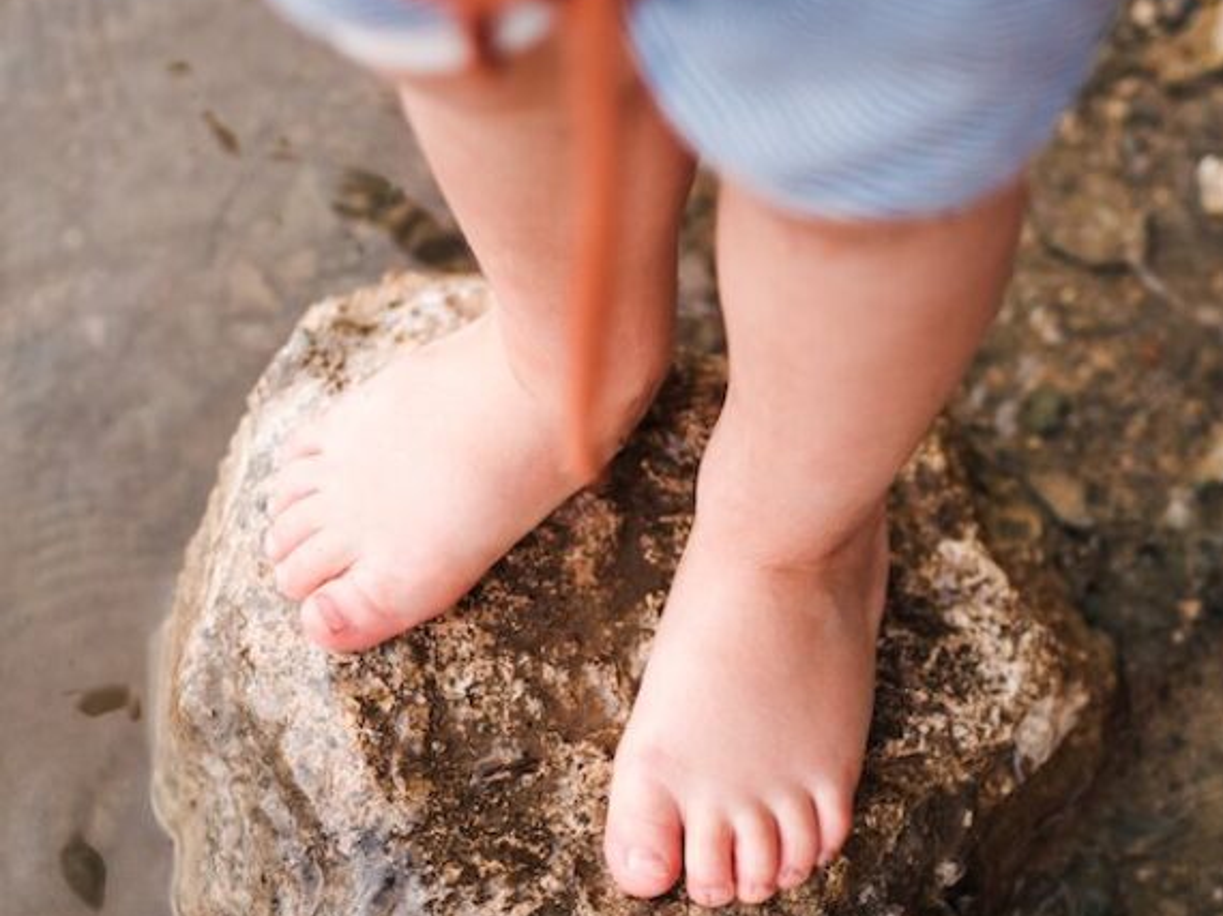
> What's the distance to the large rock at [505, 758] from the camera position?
~101.7 centimetres
